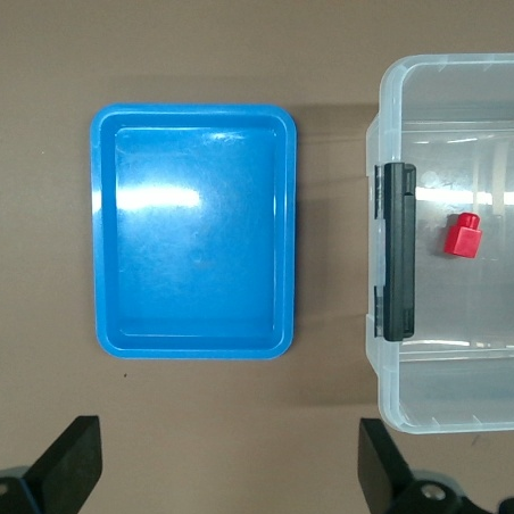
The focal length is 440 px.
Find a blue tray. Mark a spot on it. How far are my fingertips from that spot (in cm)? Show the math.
Where the fingertips would meet: at (229, 444), depth: about 16.4 cm
Blue tray: at (106, 226), depth: about 58.3 cm
Ahead = object depth - fingertip depth = 58.3 - 16.4 = 41.9 cm
Right of the fingertips: about -18.9 cm
Down from the fingertips: about -13.0 cm
Distance = sqrt(ahead^2 + right^2 + down^2) = sqrt(41.9^2 + (-18.9)^2 + (-13.0)^2) = 47.8 cm
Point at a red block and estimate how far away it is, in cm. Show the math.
Pixel: (463, 237)
Opposite edges: (459, 255), (469, 212)
Span in the image = sqrt((469 - 459)^2 + (255 - 212)^2) = 44 px
Physical span: about 5.9 cm
Distance from the camera = focal length * physical span / span in the image = 440 * 5.9 / 44 = 59.0 cm
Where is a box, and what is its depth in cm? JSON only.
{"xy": [390, 376], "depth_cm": 45.5}
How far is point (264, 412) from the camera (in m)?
0.637
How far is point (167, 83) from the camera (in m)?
0.582
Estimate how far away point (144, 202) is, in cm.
59.9
